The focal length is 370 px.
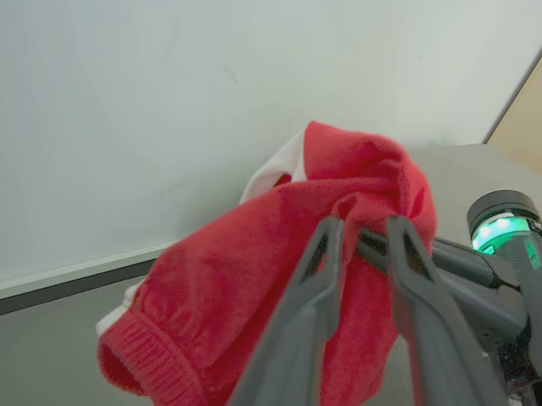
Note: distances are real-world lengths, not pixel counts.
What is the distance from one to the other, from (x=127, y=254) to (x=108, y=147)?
0.755 ft

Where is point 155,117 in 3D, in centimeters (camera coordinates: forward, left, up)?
(62.1, 17.4, 13.3)

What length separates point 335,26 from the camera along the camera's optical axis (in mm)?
708

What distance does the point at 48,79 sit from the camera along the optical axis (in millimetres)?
511

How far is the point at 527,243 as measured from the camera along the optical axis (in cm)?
17.0

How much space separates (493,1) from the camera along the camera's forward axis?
3.161 ft

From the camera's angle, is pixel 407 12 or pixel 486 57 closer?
pixel 407 12

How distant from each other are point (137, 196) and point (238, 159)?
7.69 inches

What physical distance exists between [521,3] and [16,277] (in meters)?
1.499

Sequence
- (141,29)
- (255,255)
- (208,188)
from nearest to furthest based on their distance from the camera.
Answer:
(255,255), (141,29), (208,188)

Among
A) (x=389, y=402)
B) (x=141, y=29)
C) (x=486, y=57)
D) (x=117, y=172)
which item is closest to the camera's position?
(x=389, y=402)

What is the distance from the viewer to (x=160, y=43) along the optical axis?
55.6 cm

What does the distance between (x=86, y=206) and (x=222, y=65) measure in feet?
1.013

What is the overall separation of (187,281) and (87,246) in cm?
62.2

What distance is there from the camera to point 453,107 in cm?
120.2

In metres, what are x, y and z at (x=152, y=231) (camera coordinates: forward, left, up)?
(0.757, 0.216, -0.054)

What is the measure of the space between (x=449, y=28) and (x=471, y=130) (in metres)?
0.649

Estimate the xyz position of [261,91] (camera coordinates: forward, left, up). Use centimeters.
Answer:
(70.3, 1.6, 20.7)

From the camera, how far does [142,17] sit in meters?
0.524

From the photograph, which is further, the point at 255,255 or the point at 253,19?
the point at 253,19

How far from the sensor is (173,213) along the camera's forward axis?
29.95 inches

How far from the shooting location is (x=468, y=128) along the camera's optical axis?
1.399 m

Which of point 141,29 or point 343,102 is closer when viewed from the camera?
point 141,29
